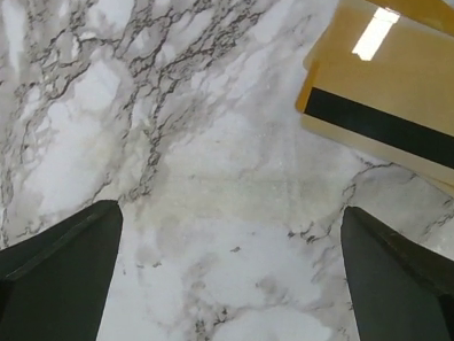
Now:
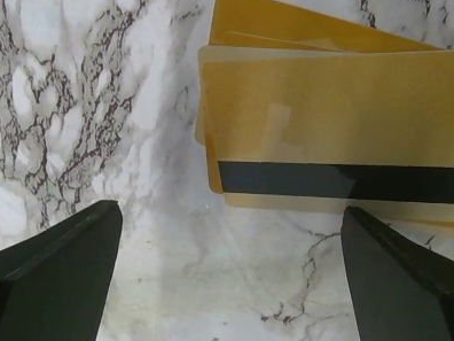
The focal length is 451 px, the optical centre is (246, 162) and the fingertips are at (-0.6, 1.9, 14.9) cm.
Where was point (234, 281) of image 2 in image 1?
[279, 193]
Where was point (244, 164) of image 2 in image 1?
[332, 96]
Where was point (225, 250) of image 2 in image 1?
[283, 162]
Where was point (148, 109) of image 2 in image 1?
[270, 26]
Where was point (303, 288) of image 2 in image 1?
[336, 211]
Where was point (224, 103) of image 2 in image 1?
[341, 42]
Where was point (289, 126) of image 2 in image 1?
[381, 77]
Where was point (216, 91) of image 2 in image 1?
[340, 31]
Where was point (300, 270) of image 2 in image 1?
[341, 193]
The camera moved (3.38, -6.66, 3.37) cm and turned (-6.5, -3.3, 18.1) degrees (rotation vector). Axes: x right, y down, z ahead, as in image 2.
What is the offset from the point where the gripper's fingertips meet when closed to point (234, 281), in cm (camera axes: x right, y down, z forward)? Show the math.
Same point in image 1: (279, 193)
Lens distortion: small
Corrected for the turn = (279, 193) rotated by (6.5, 3.3, -18.1) degrees = (305, 127)
Disparity in y = 127 - 281 = -154 px
Pixels from centre = 127 - 162 = -35 px
Depth = (focal length · move down - pixels from centre · move ahead) / disparity = (451 · (-6.66) - (-35) · 3.37) / (-154) = (-3003.66 - (-117.95)) / (-154) = -2885.71 / (-154) = 18.7 cm
Right of the camera = (x - centre x) · depth / focal length = (234 - 246) · 18.7 / 451 = -0.5 cm
Down from the camera = (y - centre y) · depth / focal length = (281 - 162) · 18.7 / 451 = 4.9 cm
Offset = (right, down, depth) - fingertips = (-0.5, 4.9, 18.7) - (-0.6, 1.9, 14.9) = (0.1, 3.0, 3.8) cm
Between the fingers? no
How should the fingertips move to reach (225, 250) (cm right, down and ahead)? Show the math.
Same point in image 1: (283, 162)
Lens distortion: small
Corrected for the turn = (283, 162) rotated by (6.5, 3.3, -18.1) degrees = (299, 95)
Disparity in y = 95 - 250 = -155 px
Pixels from centre = 95 - 162 = -67 px
Depth = (focal length · move down - pixels from centre · move ahead) / disparity = (451 · (-6.66) - (-67) · 3.37) / (-155) = (-3003.66 - (-225.79)) / (-155) = -2777.87 / (-155) = 17.9 cm
Right of the camera = (x - centre x) · depth / focal length = (225 - 246) · 17.9 / 451 = -0.8 cm
Down from the camera = (y - centre y) · depth / focal length = (250 - 162) · 17.9 / 451 = 3.5 cm
Offset = (right, down, depth) - fingertips = (-0.8, 3.5, 17.9) - (-0.6, 1.9, 14.9) = (-0.2, 1.6, 3.0) cm
Between the fingers? no
